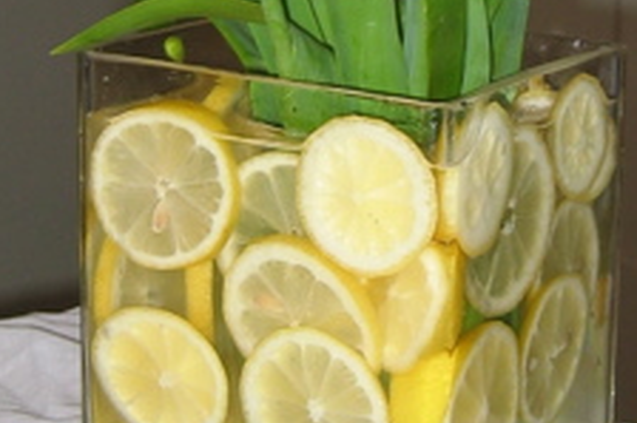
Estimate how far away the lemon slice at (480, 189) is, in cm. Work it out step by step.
Endpoints: (493, 101), (466, 258)
Actual size ~ 5.3 cm
Size in pixels = sqrt((493 - 466)**2 + (258 - 101)**2) = 159 px
Focal length ~ 1800 px
Distance = focal length * actual size / size in pixels = 1800 * 5.3 / 159 = 60.0 cm
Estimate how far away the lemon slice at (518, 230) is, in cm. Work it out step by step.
Endpoints: (545, 142), (483, 317)
Actual size ~ 6.6 cm
Size in pixels = sqrt((545 - 483)**2 + (317 - 142)**2) = 186 px
Distance = focal length * actual size / size in pixels = 1800 * 6.6 / 186 = 63.9 cm
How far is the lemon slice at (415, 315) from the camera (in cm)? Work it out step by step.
Endpoints: (454, 245), (386, 372)
Actual size ~ 4.7 cm
Size in pixels = sqrt((454 - 386)**2 + (372 - 245)**2) = 144 px
Distance = focal length * actual size / size in pixels = 1800 * 4.7 / 144 = 58.8 cm
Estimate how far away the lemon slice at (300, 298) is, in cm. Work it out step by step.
Endpoints: (222, 313), (373, 313)
Actual size ~ 5.1 cm
Size in pixels = 373 - 222 = 151 px
Distance = focal length * actual size / size in pixels = 1800 * 5.1 / 151 = 60.8 cm
